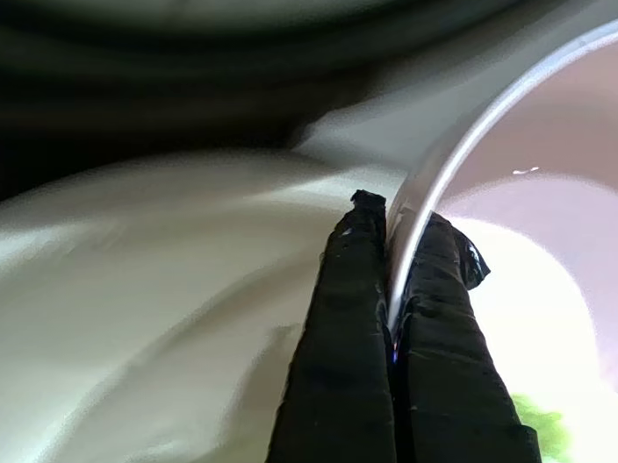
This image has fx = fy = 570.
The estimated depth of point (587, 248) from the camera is 17.1 centimetres.
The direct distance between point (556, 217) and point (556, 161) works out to 1.7 centimetres.
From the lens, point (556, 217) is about 16.8 centimetres away.
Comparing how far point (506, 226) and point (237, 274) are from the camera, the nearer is point (506, 226).
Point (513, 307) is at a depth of 17.3 centimetres.
